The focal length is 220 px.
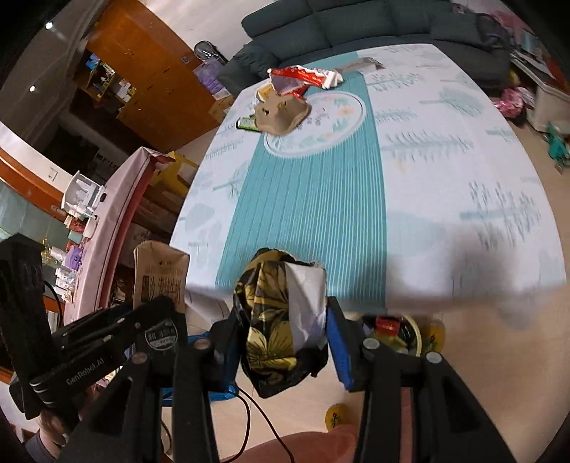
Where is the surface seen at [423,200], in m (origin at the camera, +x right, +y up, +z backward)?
(0.155, 0.050, -0.206)

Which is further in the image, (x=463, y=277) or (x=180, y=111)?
(x=180, y=111)

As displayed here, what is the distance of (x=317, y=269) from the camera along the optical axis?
104mm

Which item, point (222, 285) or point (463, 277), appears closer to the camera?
point (463, 277)

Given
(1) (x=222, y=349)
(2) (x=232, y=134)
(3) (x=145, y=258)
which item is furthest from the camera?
(2) (x=232, y=134)

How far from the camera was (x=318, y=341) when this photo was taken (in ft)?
0.32

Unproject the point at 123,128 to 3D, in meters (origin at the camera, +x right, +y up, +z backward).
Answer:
(-2.907, 2.086, -2.659)

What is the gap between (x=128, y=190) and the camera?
2.634 feet

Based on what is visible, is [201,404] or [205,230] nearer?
[201,404]

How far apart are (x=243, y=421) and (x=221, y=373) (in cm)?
114.9

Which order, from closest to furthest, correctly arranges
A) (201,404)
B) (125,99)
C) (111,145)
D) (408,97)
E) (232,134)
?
(201,404) < (408,97) < (232,134) < (125,99) < (111,145)

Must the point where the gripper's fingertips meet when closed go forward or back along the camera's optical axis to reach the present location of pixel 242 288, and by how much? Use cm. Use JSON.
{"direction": "back", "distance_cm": 2.8}

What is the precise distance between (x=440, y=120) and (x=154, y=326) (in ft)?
1.41

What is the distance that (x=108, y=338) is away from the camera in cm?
9.3

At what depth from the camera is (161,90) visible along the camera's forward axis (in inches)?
64.70

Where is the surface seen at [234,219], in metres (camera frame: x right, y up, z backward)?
(-0.080, 0.040, -0.338)

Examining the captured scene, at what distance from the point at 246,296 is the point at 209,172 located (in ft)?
1.40

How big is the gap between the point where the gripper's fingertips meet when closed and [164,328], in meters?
0.11

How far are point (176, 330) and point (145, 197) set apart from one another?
1.23 meters

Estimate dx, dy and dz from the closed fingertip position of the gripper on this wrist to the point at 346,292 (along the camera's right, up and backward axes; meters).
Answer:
(0.061, -0.012, -0.085)

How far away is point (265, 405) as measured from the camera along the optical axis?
80.9 cm

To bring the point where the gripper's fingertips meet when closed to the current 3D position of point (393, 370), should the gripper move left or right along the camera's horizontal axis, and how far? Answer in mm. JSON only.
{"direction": "right", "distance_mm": 36}

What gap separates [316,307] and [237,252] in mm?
227

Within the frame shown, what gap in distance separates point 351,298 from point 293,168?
211 mm

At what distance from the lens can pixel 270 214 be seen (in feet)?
1.00

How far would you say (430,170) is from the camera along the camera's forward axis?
0.21 m

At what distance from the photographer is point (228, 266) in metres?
0.31
